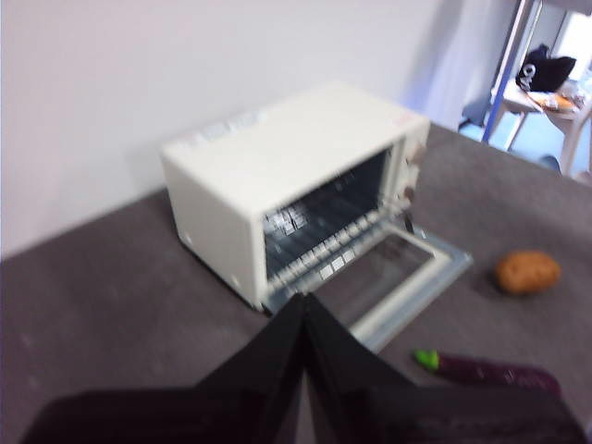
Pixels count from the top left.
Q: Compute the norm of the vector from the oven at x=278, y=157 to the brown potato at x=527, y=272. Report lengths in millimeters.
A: roughly 397 mm
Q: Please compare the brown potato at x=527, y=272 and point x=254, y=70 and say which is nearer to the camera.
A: the brown potato at x=527, y=272
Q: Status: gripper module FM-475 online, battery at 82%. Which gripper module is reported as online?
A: The gripper module reported online is FM-475.
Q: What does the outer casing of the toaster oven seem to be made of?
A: Painted metal, by the look of it.
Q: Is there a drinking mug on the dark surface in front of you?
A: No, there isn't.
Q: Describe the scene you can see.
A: A white toaster oven sits on a dark surface against a pale wall, with its door folded down. To its right are a brown potato-like object and a purple eggplant-like object with a green end. Part of a dark gripper shows at the bottom, and a light-coloured piece of furniture with items on it stands in the background.
